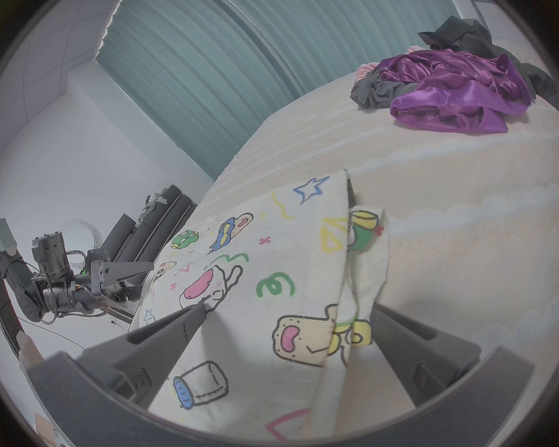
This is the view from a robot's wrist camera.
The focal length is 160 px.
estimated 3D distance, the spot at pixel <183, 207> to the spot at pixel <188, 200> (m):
0.12
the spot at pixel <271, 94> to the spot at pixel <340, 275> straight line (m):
1.65
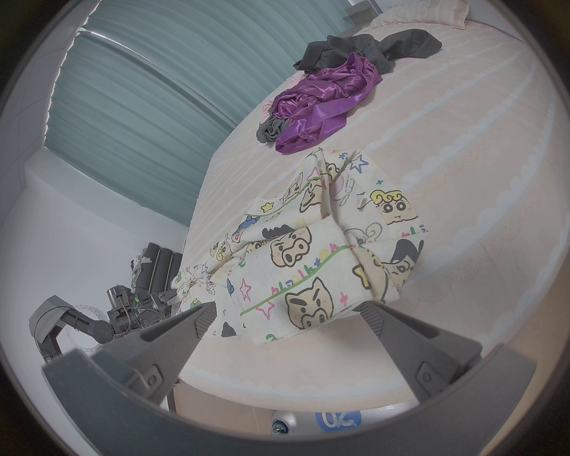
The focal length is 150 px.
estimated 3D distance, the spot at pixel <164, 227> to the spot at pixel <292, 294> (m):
2.35
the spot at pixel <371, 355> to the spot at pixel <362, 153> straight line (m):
0.22
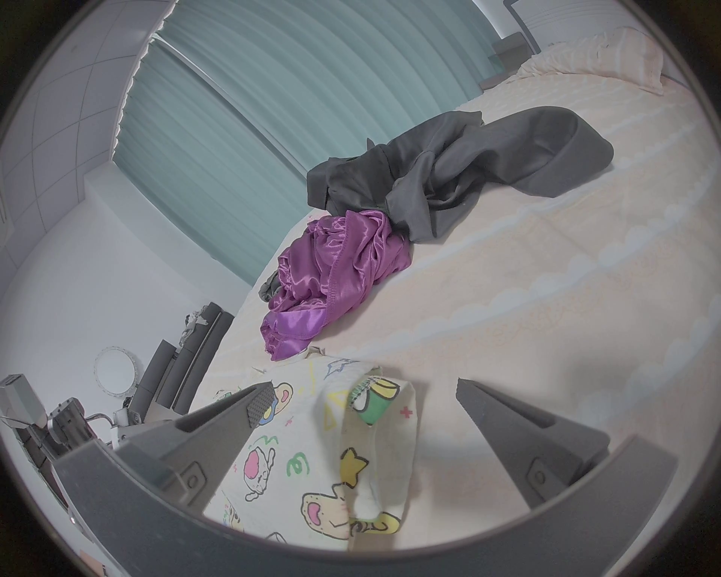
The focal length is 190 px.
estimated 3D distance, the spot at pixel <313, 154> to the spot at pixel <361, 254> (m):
1.43
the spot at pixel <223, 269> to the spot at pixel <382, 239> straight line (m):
2.52
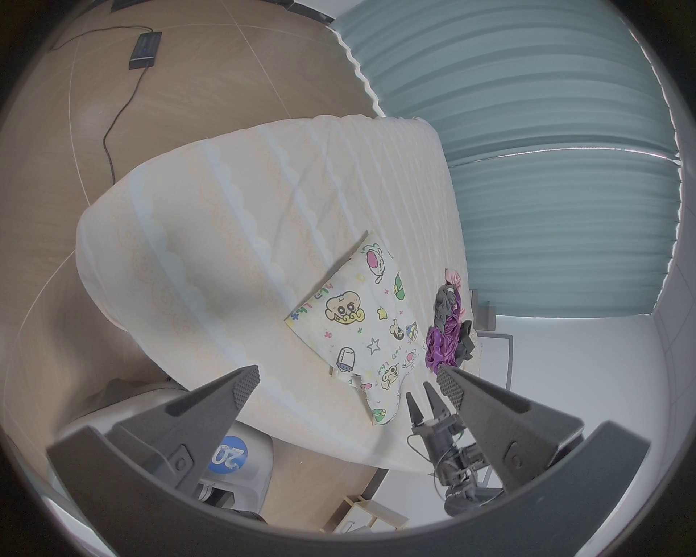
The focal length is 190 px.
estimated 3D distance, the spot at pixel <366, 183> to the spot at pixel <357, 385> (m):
0.34
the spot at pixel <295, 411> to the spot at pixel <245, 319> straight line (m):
0.13
